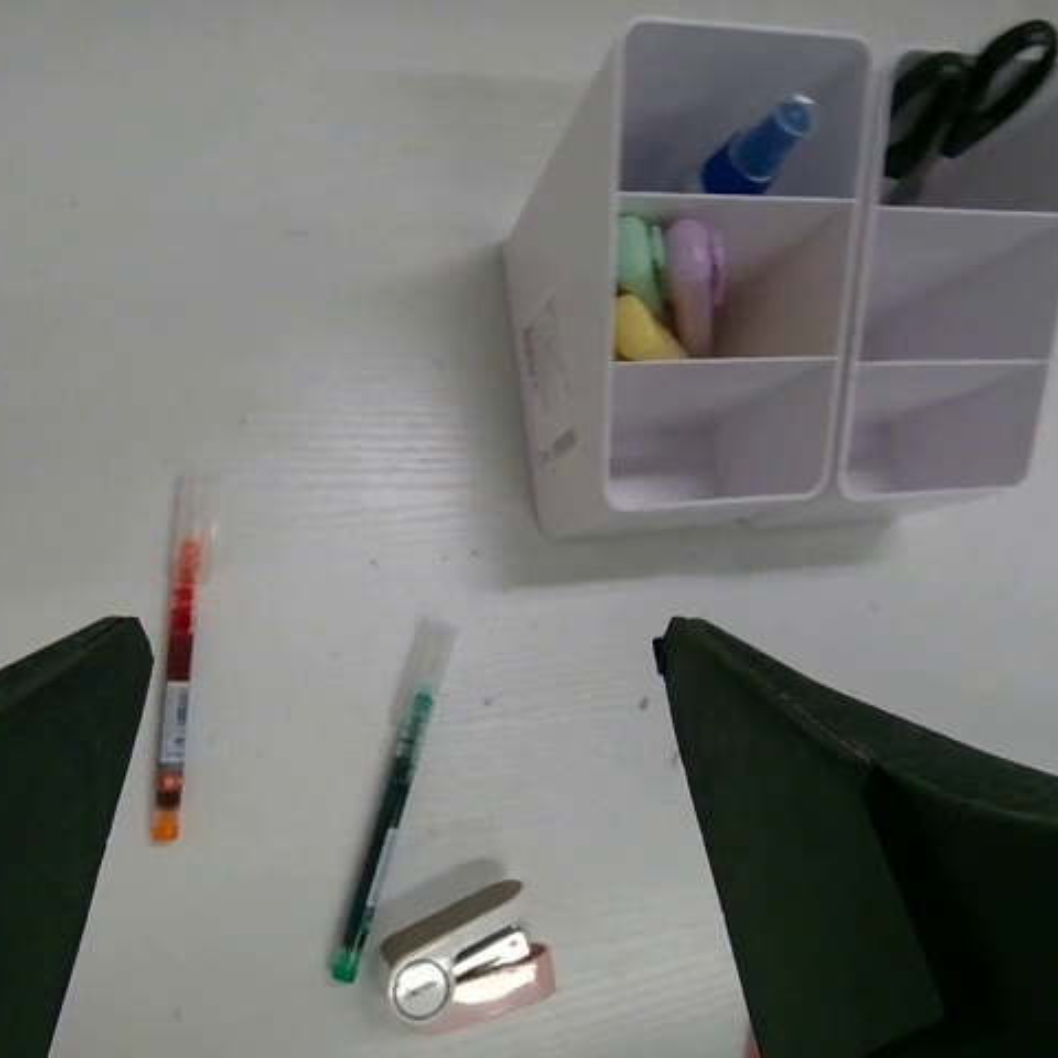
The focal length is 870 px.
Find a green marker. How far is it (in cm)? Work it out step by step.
Position in the image: (435, 638)
Opposite edges: (340, 982), (438, 622)
Size in pixels = √((438 - 340)² + (982 - 622)²) = 373 px
Physical size ≈ 14.0 cm
Depth = focal length · physical size / size in pixels = 870 · 14.0 / 373 = 32.7 cm
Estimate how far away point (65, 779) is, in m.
0.117
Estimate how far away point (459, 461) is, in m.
0.371
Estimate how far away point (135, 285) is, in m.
0.351
